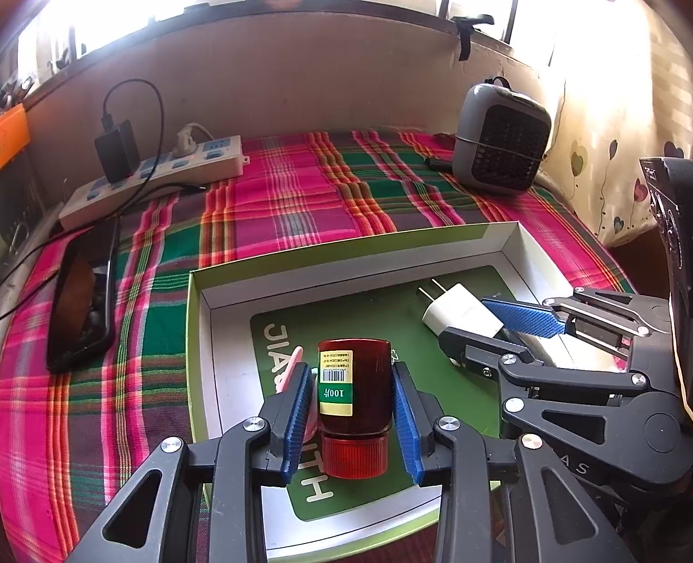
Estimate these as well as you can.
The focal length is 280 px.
Of the red bottle at (354, 390) and the green-rimmed box at (195, 353), the one sitting further away is the green-rimmed box.
Measured in 3D, the distance from the spot at pixel (355, 227) to the green-rimmed box at (195, 353) is 15.7 cm.
From the lens, the spot at pixel (355, 227) is about 22.8 cm away.
